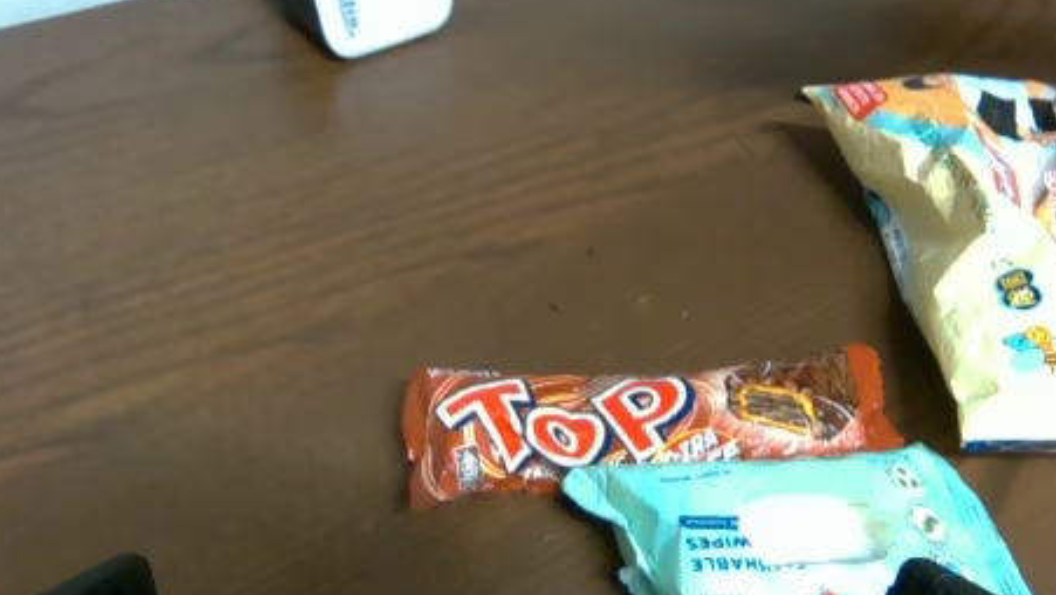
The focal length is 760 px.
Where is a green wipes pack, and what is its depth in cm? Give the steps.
Position in the image: (769, 544)
Edges: (629, 587), (995, 532)
Apparent size = sqrt((995 - 629)^2 + (587 - 532)^2) = 370 px
Real size ≈ 10.8 cm
Distance = focal length * real size / apparent size = 760 * 10.8 / 370 = 22.2 cm
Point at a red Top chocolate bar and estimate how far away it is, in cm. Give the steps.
Position in the image: (497, 427)
Edges: (406, 439), (881, 387)
Apparent size = sqrt((881 - 406)^2 + (439 - 387)^2) = 478 px
Real size ≈ 16.9 cm
Distance = focal length * real size / apparent size = 760 * 16.9 / 478 = 26.9 cm
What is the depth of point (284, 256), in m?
0.332
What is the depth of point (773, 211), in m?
0.361
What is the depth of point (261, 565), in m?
0.239
